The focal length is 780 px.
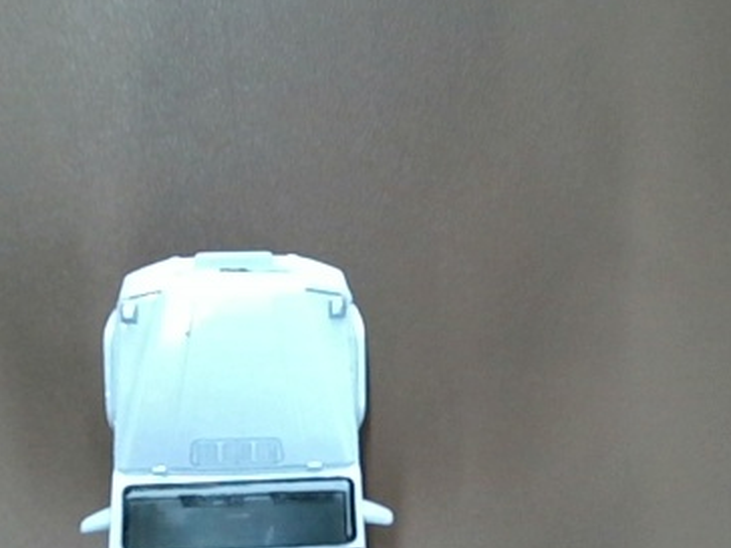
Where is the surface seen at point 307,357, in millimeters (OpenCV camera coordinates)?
(-11, 16, 149)

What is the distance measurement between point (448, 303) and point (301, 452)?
0.05 meters

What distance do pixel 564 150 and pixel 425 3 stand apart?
44 millimetres

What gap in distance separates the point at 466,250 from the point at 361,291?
25 mm

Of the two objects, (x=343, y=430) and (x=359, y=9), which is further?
(x=359, y=9)

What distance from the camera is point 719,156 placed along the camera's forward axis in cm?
18.7

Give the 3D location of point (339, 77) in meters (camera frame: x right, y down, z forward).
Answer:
(-0.006, -0.042, 0.175)

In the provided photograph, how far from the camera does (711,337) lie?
0.19 metres

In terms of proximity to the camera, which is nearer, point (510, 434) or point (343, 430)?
point (343, 430)

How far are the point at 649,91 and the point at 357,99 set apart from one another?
6.5cm

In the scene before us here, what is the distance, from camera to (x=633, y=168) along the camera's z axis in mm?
184

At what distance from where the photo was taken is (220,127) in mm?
171

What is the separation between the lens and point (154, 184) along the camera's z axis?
0.554 ft

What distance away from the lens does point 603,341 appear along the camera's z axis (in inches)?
7.18

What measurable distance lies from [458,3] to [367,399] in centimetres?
8.9

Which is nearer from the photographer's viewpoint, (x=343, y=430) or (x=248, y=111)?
(x=343, y=430)

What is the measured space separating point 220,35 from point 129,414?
0.08 meters

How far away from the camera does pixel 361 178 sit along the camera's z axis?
17.5cm

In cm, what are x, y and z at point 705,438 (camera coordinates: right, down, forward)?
(7.9, 3.8, 18.5)

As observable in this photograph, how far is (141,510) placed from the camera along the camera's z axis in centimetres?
13.2

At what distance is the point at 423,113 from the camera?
0.582ft
